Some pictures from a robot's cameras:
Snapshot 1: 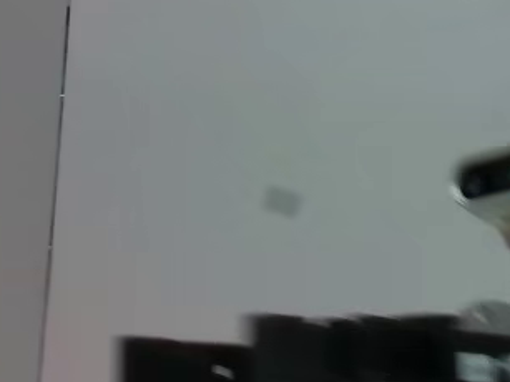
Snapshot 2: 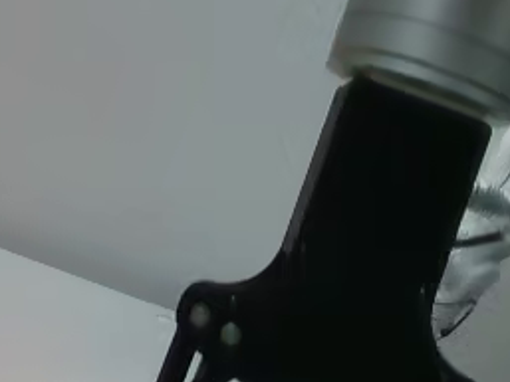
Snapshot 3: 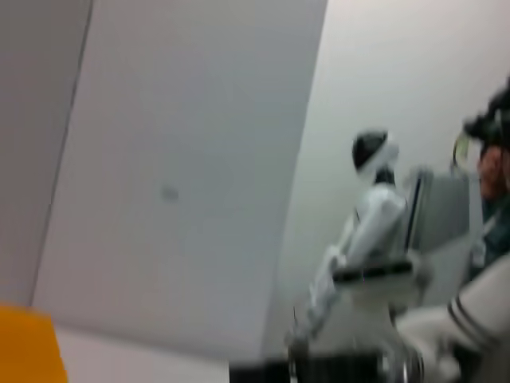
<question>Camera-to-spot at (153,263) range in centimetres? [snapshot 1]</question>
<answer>approx. 86.2 cm</answer>
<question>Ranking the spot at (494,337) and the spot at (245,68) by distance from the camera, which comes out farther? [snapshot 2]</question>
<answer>the spot at (494,337)</answer>
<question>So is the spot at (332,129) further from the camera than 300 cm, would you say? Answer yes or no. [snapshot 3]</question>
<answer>no</answer>
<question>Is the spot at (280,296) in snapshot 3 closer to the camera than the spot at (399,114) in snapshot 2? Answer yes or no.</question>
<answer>no</answer>
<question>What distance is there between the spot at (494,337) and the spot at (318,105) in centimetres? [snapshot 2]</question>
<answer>approx. 185.8 cm</answer>
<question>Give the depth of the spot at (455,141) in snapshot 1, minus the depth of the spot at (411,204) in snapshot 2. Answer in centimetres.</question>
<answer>45.1 cm</answer>
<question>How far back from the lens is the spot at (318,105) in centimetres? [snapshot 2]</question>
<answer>approx. 81.7 cm</answer>
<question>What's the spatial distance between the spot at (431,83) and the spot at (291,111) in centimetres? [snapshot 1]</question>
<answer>approx. 11.7 cm</answer>
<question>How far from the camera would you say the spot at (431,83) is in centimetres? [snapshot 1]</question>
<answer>approx. 81.2 cm</answer>
